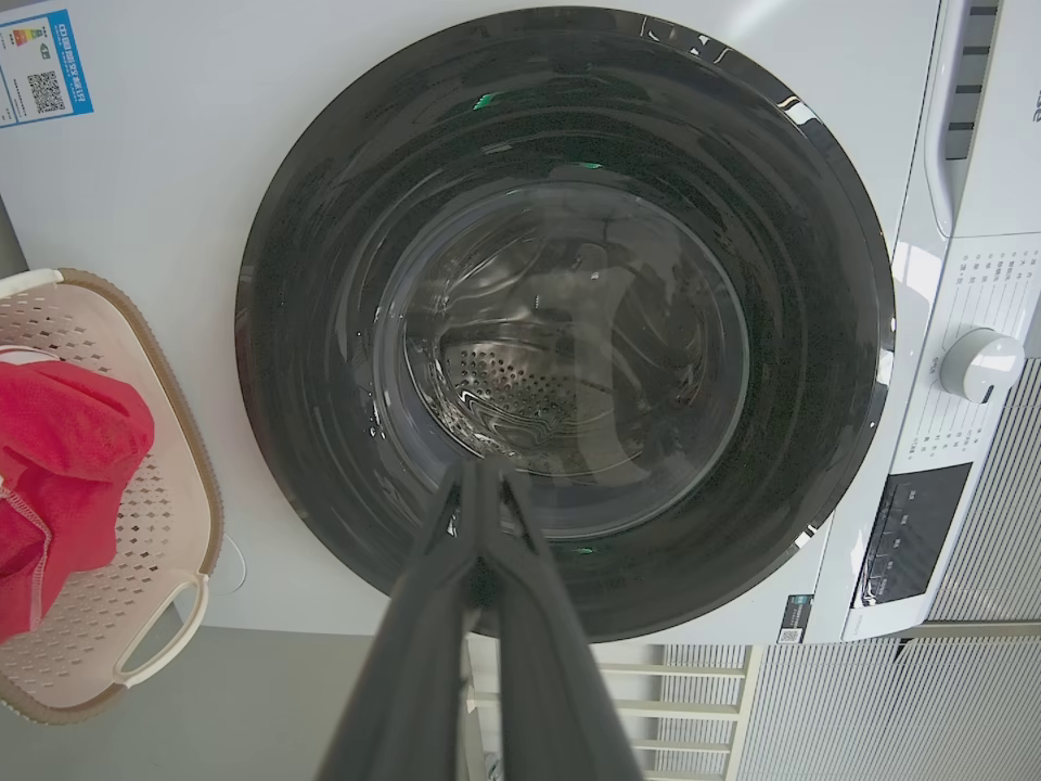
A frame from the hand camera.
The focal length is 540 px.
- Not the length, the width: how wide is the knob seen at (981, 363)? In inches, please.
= 2.0
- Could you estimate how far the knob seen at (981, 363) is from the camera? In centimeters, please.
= 36.1
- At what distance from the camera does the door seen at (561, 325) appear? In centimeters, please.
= 41.2
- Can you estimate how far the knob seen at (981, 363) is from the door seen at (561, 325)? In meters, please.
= 0.295
